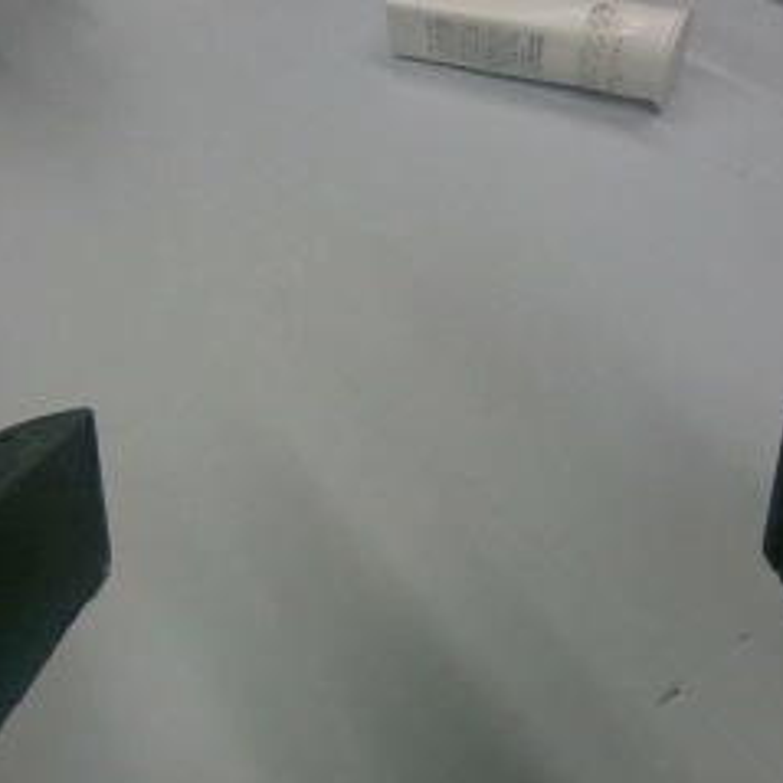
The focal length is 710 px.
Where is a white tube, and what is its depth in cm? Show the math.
Location: (588, 44)
Edges: (392, 31), (679, 57)
Size in pixels = sqrt((679 - 392)^2 + (57 - 31)^2) = 288 px
Actual size ≈ 8.8 cm
Distance from the camera = focal length * actual size / size in pixels = 710 * 8.8 / 288 = 21.7 cm
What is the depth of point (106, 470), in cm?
17.2
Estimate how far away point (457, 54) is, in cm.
22.2
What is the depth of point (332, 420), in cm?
17.1
